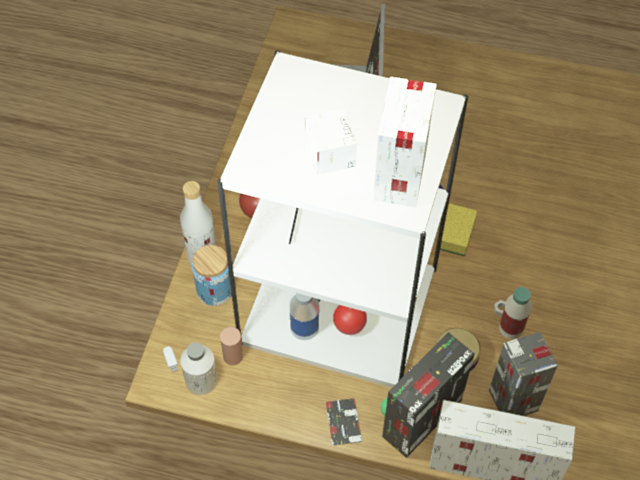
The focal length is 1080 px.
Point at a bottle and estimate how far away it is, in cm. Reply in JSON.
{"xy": [196, 221], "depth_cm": 200.9}
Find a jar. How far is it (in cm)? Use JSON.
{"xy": [211, 275], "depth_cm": 199.5}
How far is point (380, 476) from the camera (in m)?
2.714
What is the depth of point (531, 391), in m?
1.876
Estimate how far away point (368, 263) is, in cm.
182.7
